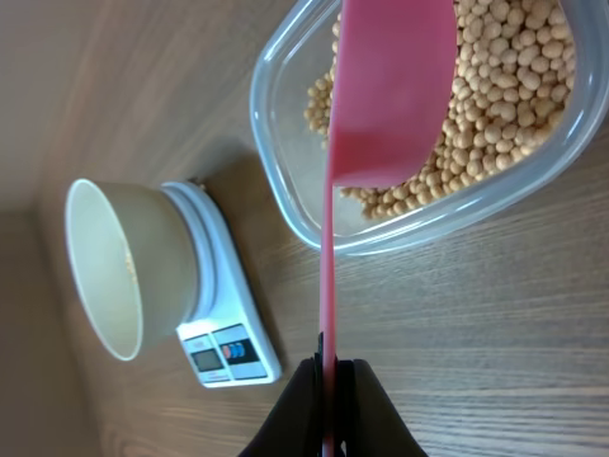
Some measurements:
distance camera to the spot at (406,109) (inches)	5
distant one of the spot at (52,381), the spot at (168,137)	spot at (52,381)
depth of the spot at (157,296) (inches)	13
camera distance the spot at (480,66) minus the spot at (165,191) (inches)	-9
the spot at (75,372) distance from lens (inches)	40
